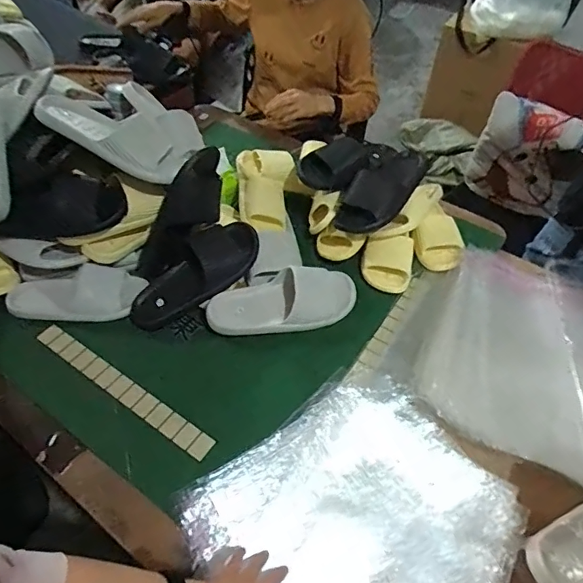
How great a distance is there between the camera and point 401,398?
0.78 m

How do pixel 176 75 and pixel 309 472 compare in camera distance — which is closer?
pixel 309 472

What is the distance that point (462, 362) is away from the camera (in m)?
0.82

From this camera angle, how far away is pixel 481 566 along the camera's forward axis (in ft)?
2.07

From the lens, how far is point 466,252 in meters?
0.97

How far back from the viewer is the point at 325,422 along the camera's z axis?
2.401 feet

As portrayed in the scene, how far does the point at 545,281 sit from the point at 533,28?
1.45 metres

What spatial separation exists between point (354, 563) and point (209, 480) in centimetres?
22.8

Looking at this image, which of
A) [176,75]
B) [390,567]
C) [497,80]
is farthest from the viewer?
[497,80]

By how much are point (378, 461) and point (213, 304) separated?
0.39m

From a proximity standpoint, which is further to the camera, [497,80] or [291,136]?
[497,80]

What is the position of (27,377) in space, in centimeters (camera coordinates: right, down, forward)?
(-44.5, 14.5, 79.4)

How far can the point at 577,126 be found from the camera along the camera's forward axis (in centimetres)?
129.8

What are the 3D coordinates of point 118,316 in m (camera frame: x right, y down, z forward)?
(-0.315, 0.046, 0.860)

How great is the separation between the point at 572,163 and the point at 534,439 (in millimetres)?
949

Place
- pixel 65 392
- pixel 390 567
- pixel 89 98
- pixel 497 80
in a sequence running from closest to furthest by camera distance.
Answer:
pixel 390 567
pixel 65 392
pixel 89 98
pixel 497 80

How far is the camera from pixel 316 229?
1.00m

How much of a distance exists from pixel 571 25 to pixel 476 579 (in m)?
2.30

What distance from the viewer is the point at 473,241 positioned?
1.03 metres

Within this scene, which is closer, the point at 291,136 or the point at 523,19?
the point at 291,136

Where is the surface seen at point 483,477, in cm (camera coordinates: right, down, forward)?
(28.6, 27.6, 70.1)

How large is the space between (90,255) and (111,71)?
1.397ft

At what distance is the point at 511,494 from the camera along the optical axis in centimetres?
68.0
